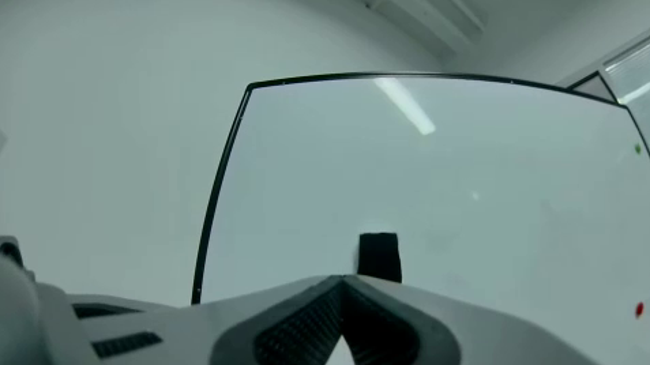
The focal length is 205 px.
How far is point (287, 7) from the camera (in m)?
1.08
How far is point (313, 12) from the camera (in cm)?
120.2
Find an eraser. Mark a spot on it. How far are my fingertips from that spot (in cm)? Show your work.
Where the fingertips would meet: at (331, 266), depth ≈ 10.7 cm
Eraser: at (379, 257), depth ≈ 24.8 cm
Forward = object depth - fingertip depth = 24.8 - 10.7 = 14.1 cm
Right of the fingertips ≈ 5.2 cm
Down from the fingertips ≈ 5.9 cm
Total distance = √(forward² + right² + down²) = √(14.1² + 5.2² + 5.9²) = 16.1 cm
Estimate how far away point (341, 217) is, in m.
0.31
